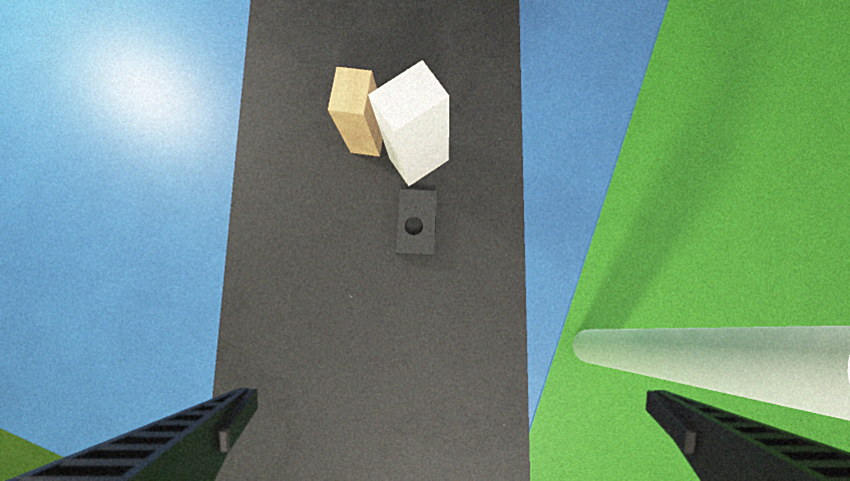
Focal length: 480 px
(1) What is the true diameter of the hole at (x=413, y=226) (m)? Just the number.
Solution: 0.02
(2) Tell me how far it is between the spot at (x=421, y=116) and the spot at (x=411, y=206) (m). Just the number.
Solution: 0.13
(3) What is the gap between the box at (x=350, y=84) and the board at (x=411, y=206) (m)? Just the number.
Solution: 0.04
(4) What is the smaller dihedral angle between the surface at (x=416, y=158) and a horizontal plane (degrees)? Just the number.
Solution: 90
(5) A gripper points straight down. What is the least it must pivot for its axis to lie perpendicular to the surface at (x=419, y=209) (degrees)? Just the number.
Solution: 0
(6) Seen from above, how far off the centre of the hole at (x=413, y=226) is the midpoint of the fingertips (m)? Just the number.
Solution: 0.12
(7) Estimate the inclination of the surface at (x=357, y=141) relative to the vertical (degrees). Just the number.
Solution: 0
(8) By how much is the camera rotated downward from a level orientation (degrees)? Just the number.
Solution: 79
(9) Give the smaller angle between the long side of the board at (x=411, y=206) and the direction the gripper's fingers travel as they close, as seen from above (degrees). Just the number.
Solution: 87
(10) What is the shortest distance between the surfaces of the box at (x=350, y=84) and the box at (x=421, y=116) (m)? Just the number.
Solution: 0.01
